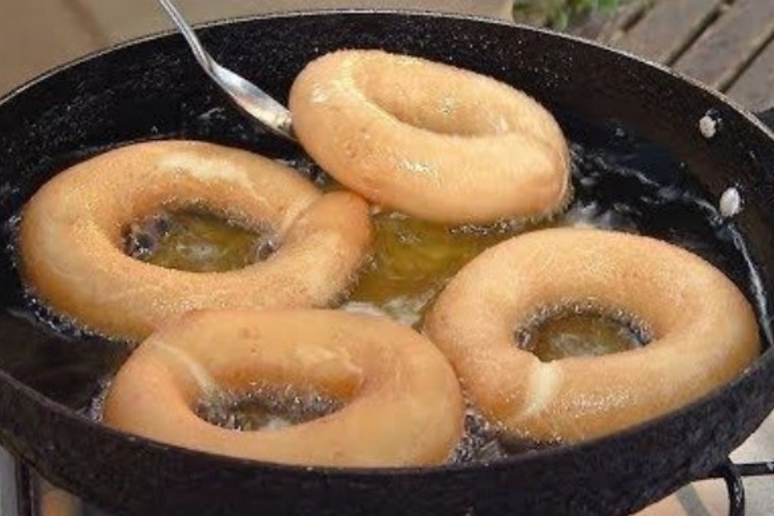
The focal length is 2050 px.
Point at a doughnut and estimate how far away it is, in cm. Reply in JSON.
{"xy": [301, 359], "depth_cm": 66.6}
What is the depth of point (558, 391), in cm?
66.4
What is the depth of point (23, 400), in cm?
61.3
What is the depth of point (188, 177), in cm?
76.6
